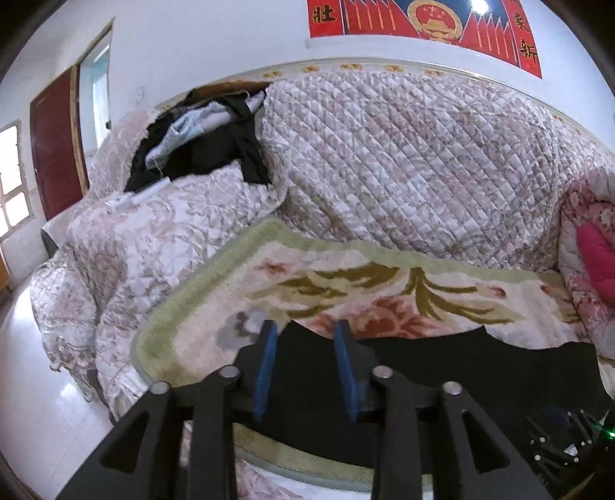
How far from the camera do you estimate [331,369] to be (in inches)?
10.93

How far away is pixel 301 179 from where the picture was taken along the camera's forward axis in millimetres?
554

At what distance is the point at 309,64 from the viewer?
61.1 centimetres

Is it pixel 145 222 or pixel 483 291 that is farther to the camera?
pixel 483 291

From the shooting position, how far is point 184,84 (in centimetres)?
79.7

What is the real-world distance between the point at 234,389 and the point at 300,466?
0.641 feet

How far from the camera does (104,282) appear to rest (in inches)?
12.80

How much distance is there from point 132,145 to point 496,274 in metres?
1.22

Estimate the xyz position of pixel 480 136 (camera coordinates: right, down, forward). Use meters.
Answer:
(0.423, -0.306, 0.384)

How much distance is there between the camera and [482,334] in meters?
0.28

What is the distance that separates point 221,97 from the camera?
18.85 inches

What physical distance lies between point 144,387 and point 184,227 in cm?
27.0

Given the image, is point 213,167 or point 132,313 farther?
point 213,167

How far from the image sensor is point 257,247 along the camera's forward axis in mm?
481

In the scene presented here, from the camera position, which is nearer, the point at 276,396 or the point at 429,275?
the point at 276,396

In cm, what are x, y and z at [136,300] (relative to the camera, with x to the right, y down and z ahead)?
(-27.0, 5.8, 30.9)

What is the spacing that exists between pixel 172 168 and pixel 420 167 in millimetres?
626

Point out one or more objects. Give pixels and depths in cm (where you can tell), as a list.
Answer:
- white floor [42, 385]
- red door [54, 146]
- pants [461, 369]: 24.8 cm
